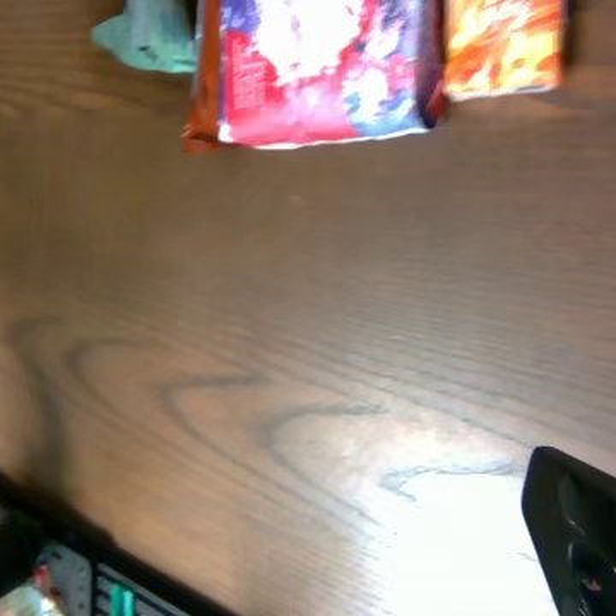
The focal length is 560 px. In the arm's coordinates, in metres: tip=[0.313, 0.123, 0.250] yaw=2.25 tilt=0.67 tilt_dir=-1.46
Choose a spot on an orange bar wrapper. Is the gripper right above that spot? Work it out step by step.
Orange bar wrapper: pixel (503, 33)
Spot straight below the gripper: (486, 334)
Offset right in the picture ≈ 0.008 m
Offset up in the picture ≈ 0.148 m
Picture right, in the arm's axes = (cos(yaw), sin(yaw)) = (cos(2.25), sin(2.25)) = (-0.628, 0.778)
Picture up, in the arm's axes = (-sin(yaw), cos(yaw)) = (-0.778, -0.628)
Move = offset right · picture right + offset up · picture up = 0.008 · (-0.628, 0.778) + 0.148 · (-0.778, -0.628) = (-0.120, -0.087) m
New position = tip + move = (0.313, 0.123) + (-0.120, -0.087) = (0.193, 0.036) m
Length of the move = √((-0.120)² + (-0.087)²) = 0.148 m
Lined up (within 0.02 m)? 0.148 ≥ 0.02, so no
